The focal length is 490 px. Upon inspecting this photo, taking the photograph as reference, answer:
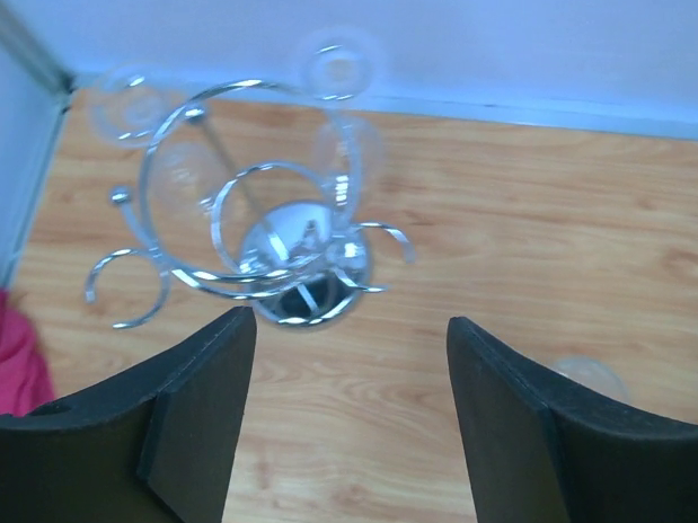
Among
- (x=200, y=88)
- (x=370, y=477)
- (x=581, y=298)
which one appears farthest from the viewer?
(x=200, y=88)

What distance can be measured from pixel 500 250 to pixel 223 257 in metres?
0.302

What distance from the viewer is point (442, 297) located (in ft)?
1.715

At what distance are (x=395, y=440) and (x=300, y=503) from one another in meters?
0.110

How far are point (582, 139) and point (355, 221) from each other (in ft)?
0.936

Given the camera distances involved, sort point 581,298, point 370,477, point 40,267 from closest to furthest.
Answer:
point 370,477 → point 581,298 → point 40,267

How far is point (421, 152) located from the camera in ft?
1.886

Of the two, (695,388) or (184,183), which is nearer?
(695,388)

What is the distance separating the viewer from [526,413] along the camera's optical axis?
0.270 feet

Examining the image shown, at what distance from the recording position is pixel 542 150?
1.861ft

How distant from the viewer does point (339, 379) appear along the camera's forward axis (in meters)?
0.502

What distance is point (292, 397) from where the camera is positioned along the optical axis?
1.637 ft

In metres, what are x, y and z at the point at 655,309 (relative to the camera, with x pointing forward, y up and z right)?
(0.507, -0.051, 0.323)

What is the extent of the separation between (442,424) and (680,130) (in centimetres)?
44.2

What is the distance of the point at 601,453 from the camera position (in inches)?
2.27

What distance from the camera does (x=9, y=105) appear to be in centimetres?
59.2

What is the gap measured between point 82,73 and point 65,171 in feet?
0.498

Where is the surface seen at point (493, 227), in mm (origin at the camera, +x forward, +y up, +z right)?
(543, 38, 161)

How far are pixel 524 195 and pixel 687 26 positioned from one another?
0.700ft

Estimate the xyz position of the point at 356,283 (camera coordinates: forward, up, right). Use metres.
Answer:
(0.526, -0.024, 0.008)

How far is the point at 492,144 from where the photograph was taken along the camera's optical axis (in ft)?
1.879

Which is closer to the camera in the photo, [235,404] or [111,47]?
[235,404]

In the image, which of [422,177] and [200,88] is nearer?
[422,177]
